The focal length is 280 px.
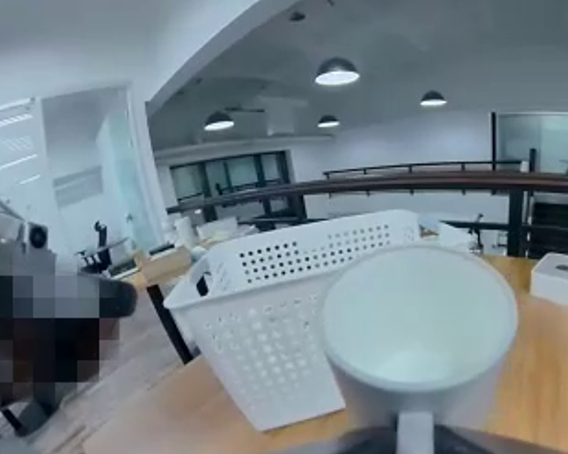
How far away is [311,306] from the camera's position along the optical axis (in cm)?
28.6

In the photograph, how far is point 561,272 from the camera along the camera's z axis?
367mm

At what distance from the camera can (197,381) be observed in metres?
0.493

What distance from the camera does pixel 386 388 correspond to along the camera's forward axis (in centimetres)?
8.0

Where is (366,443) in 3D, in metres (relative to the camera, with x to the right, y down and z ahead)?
(0.021, 0.072, 0.073)

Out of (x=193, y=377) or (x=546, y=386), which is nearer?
(x=546, y=386)

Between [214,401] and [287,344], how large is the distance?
9.17 inches

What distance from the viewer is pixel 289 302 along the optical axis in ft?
0.930

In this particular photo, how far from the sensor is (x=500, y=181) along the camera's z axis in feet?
2.810

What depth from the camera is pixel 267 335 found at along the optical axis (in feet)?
0.968

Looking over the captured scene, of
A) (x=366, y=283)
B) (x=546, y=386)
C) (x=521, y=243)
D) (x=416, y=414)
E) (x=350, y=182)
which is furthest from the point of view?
(x=350, y=182)

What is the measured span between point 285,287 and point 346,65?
3.544m

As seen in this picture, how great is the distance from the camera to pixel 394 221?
499 mm

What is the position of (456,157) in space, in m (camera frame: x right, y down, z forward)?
(3.747, -1.809, 5.557)

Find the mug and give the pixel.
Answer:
(416, 318)

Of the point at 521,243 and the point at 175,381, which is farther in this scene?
the point at 521,243

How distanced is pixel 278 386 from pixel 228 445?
0.413ft

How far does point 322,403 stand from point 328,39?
16.513 ft
